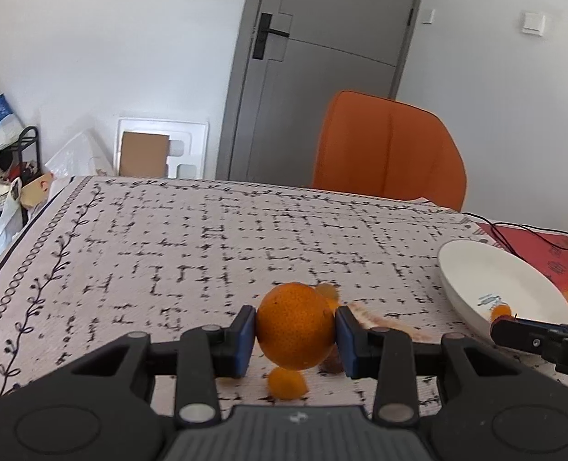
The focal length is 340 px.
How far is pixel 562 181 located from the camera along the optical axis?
2.534ft

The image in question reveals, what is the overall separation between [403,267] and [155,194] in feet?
1.12

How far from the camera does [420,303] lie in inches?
13.40

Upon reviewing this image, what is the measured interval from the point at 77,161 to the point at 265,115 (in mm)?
959

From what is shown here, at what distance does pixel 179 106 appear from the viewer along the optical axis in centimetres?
155.1

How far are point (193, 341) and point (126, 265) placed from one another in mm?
248

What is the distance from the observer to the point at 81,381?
0.06 metres

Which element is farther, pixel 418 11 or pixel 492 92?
pixel 418 11

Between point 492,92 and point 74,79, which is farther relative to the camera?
point 74,79

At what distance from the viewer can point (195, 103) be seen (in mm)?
1564

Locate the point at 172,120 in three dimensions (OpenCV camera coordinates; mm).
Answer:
(-560, -549, 1577)

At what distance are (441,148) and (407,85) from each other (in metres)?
0.94

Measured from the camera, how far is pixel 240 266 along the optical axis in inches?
13.36

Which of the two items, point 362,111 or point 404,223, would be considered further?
point 362,111

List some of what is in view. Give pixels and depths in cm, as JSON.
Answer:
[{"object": "small orange", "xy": [287, 383], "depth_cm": 21.2}, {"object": "orange chair", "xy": [388, 152], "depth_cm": 86.3}, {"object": "white patterned cloth", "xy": [191, 248], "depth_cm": 35.2}]

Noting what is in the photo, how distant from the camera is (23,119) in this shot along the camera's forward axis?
4.440ft

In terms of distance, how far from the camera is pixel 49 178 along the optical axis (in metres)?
1.40

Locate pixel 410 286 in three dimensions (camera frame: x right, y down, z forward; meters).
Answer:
(0.144, 0.064, 0.366)
